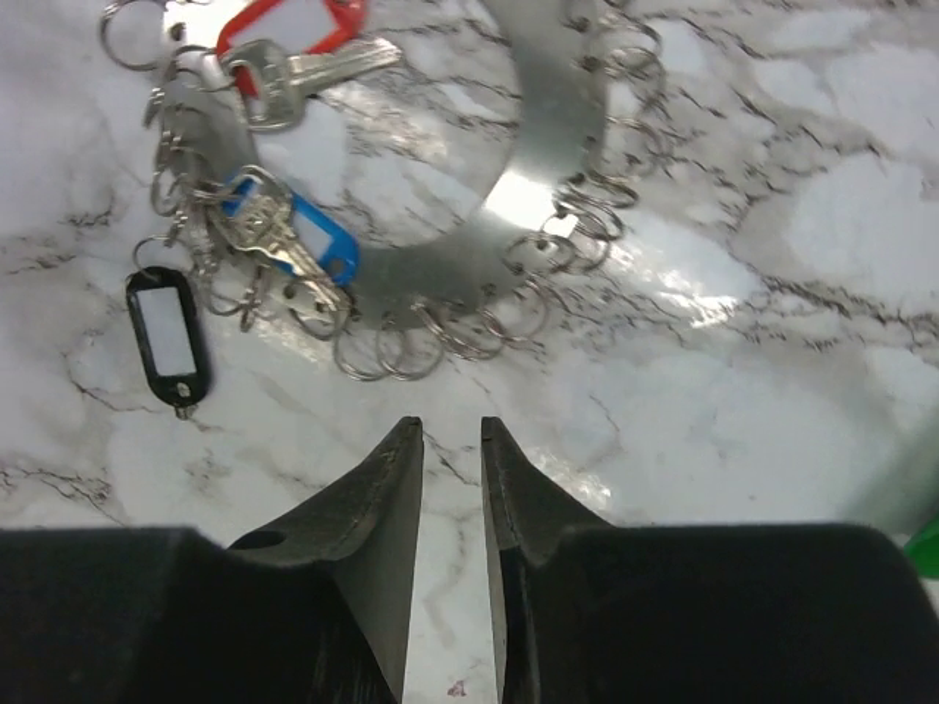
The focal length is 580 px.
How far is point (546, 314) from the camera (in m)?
0.195
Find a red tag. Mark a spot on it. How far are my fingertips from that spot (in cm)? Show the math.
Where the fingertips would meet: at (449, 431), depth ≈ 14.9 cm
Red tag: at (301, 25), depth ≈ 17.5 cm
Forward = object depth − fingertip depth = 17.5 − 14.9 = 2.6 cm
Right of the fingertips ≈ -4.7 cm
Down from the fingertips ≈ -12.0 cm
Total distance = √(forward² + right² + down²) = √(2.6² + (-4.7)² + (-12.0)²) = 13.1 cm
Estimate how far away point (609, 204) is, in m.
0.186
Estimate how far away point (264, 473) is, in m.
0.208
